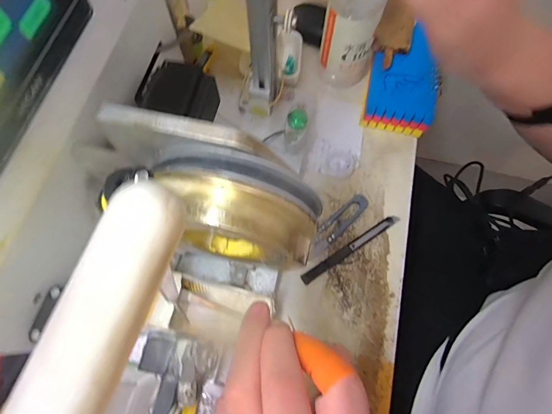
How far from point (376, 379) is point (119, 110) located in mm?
323

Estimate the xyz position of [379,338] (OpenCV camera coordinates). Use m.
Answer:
(0.106, 0.134, 0.336)

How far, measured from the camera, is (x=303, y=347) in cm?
17.3

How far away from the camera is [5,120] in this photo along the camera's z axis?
15.0 cm

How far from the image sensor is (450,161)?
97.9 cm

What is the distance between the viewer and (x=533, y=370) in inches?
10.19

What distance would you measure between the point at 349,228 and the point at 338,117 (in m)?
0.148

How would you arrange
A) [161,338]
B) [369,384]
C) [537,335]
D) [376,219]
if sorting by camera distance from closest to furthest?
[161,338] → [537,335] → [369,384] → [376,219]

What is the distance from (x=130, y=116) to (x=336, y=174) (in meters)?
0.260

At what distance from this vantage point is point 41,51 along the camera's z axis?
162 mm

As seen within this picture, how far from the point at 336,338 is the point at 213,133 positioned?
0.251 m

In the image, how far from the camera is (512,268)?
18.72 inches

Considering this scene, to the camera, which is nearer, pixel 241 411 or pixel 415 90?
pixel 241 411

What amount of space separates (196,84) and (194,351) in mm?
227

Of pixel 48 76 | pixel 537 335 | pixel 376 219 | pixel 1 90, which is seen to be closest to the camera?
pixel 1 90

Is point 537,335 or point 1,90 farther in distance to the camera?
point 537,335

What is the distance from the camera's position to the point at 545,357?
25.7 cm

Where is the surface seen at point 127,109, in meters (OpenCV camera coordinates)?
(-0.083, -0.055, 0.185)

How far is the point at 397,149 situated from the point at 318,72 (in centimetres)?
14.8

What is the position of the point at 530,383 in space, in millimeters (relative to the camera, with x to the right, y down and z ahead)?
(198, 137, 256)

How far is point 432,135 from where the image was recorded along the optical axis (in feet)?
3.122

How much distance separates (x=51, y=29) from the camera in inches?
6.50

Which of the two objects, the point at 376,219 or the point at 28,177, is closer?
the point at 28,177
